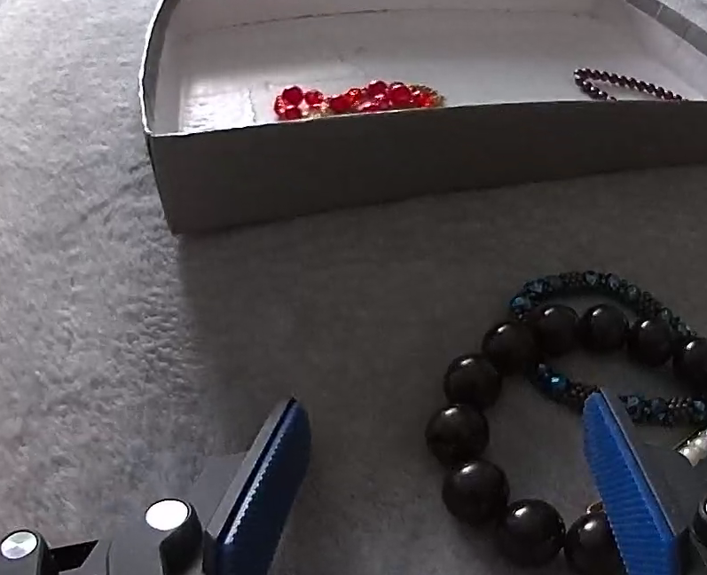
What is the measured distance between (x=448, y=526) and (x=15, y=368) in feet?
0.41

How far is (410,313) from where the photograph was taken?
0.495 ft

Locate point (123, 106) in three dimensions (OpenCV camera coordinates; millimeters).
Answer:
(-113, -84, 236)

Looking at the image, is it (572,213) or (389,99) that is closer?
(572,213)

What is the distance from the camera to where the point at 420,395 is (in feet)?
0.44

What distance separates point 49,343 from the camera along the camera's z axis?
142 mm

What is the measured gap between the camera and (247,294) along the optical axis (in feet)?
0.51

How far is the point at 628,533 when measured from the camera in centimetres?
7.6

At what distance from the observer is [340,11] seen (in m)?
0.30

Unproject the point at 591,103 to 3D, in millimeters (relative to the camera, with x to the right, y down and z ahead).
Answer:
(79, -63, 165)

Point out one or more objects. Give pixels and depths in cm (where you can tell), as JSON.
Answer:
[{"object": "black bead bracelet", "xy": [520, 437]}, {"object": "shallow grey box", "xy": [448, 161], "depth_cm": 17.3}]

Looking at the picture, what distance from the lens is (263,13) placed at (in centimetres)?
28.8

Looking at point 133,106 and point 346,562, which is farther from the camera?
point 133,106

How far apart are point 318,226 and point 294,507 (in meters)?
0.09

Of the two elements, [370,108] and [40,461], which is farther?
[370,108]

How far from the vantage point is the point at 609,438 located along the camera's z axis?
9.1 cm

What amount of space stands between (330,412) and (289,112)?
0.419 feet

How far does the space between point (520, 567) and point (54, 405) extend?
0.395 feet
